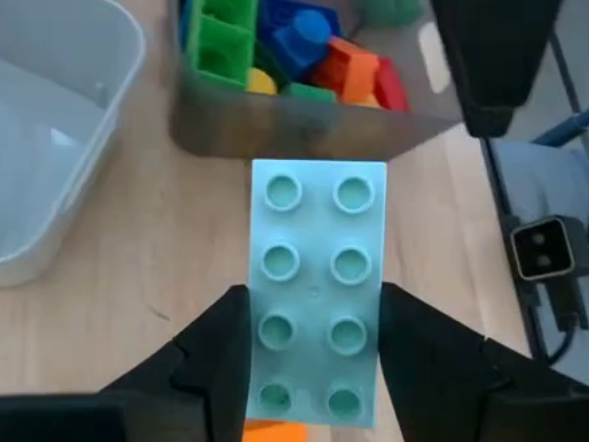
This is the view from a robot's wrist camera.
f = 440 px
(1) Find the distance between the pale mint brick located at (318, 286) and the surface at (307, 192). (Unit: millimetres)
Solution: 22
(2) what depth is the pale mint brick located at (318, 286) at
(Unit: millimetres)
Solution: 99
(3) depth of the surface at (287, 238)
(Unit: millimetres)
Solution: 100
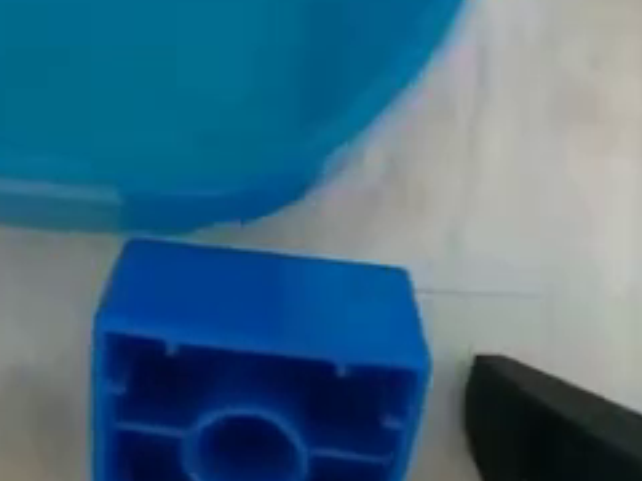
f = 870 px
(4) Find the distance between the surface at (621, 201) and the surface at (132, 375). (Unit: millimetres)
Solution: 69
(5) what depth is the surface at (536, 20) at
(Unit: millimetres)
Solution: 125
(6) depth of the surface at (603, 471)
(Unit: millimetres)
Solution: 86
